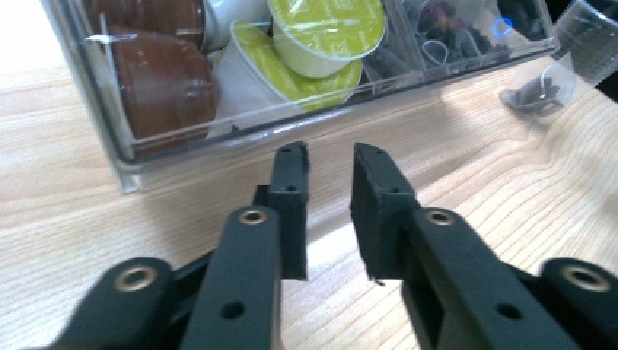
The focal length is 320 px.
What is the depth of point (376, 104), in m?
0.136
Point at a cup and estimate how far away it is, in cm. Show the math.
Pixel: (327, 31)
Opposite edges: (274, 39), (381, 39)
Apparent size = 381 - 274 = 107 px
Physical size ≈ 4.6 cm
Distance from the camera = focal length * physical size / apparent size = 320 * 4.6 / 107 = 13.8 cm
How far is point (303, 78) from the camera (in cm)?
13.6
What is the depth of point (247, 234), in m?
0.071
